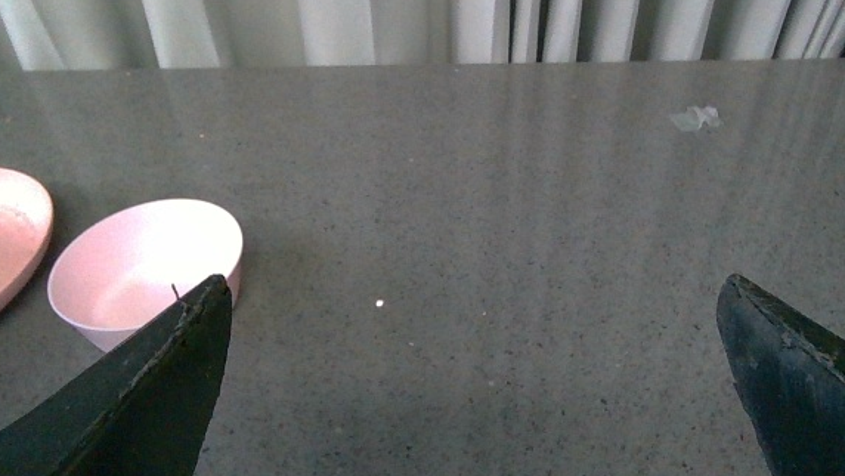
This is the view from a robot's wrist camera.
**How far does the TCP still need to travel forward to reach the level of the bowl at pixel (x=151, y=252)?**
Roughly 10.3 inches

**Is the bowl at pixel (x=151, y=252) right of the gripper or left of it?**
Left

